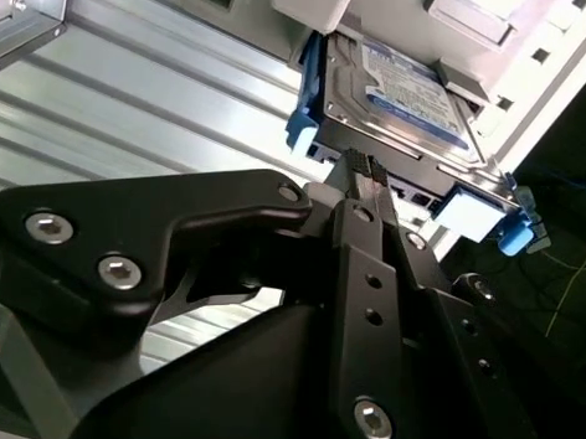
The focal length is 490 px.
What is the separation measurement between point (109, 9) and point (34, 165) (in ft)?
0.494

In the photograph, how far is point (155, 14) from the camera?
33.1 cm

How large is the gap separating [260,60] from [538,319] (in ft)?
5.138

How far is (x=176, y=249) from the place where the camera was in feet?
0.301

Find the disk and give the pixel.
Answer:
(397,101)

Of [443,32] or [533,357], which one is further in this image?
[443,32]

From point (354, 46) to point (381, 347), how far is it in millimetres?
238

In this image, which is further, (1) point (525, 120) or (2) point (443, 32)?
(1) point (525, 120)

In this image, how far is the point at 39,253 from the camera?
70 mm

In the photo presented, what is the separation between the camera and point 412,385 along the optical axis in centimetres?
8.4

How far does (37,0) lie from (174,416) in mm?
335

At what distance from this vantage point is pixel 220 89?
35.9 centimetres

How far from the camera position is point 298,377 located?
7.6 centimetres

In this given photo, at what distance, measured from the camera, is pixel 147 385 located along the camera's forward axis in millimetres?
65

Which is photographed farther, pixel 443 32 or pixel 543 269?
pixel 543 269

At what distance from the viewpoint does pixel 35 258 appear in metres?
0.070

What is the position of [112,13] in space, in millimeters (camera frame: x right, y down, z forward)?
(-120, -138, 333)

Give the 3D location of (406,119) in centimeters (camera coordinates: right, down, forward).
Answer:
(5.3, -4.7, 22.7)
